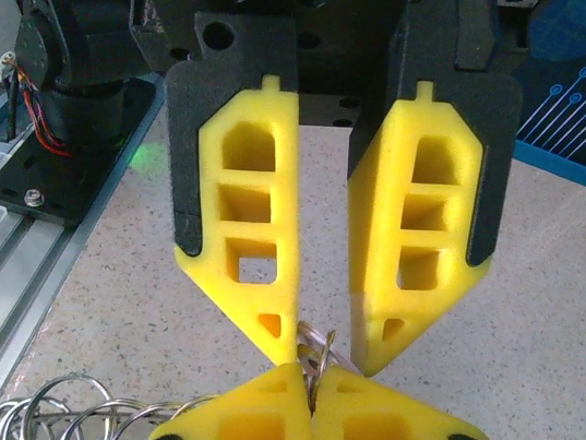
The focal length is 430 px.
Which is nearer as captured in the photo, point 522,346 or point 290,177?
point 290,177

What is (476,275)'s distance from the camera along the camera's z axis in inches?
3.60

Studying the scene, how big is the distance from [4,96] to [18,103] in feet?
0.070

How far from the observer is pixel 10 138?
375mm

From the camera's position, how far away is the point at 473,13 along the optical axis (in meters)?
0.083

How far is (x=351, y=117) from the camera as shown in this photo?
135 millimetres

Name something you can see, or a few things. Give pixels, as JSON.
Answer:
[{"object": "thin silver keyring", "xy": [318, 347]}]

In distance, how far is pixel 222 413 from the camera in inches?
2.78

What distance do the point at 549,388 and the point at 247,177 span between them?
1.414 feet

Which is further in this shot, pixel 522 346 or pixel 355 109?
pixel 522 346

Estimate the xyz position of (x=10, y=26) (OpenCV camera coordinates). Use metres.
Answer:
(-0.299, -0.204, 0.462)

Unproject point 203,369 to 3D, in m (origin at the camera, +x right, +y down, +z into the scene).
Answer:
(-0.064, 0.106, 0.303)

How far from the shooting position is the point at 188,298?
1.096 ft

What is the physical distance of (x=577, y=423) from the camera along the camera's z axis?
37.7 cm

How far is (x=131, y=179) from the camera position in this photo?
1.275 feet

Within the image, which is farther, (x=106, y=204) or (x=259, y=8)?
(x=106, y=204)

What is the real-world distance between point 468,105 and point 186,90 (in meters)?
0.056

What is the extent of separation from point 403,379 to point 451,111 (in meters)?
0.312
